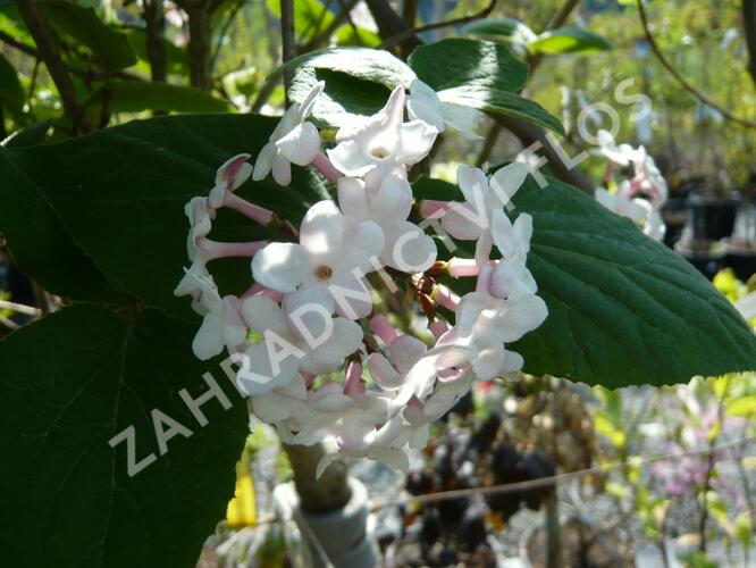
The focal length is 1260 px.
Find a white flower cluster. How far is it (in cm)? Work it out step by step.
Position in the image: (336, 269)
Endpoints: (299, 443), (438, 102)
Size in the image = sqrt((438 - 299)^2 + (443 - 102)^2) = 368 px
Real size: about 6.5 cm
Distance from the camera = focal length * real size / size in the image = 1260 * 6.5 / 368 = 22.3 cm
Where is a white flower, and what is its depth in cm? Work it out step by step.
Position in the image: (325, 261)
Endpoints: (253, 275), (381, 251)
Size in the image = sqrt((381 - 253)^2 + (275 - 251)^2) = 130 px
Real size: about 2.2 cm
Distance from the camera = focal length * real size / size in the image = 1260 * 2.2 / 130 = 21.3 cm
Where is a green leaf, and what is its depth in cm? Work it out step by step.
Position in the image: (156, 192)
Endpoints: (3, 208), (321, 197)
Size in the image = sqrt((321 - 3)^2 + (208 - 197)^2) = 318 px
Real size: about 6.3 cm
Distance from the camera = focal length * real size / size in the image = 1260 * 6.3 / 318 = 25.0 cm
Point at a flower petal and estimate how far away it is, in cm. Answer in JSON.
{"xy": [280, 266], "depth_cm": 21.3}
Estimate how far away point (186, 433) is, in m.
0.254
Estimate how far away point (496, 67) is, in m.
0.286
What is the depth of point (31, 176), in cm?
25.4
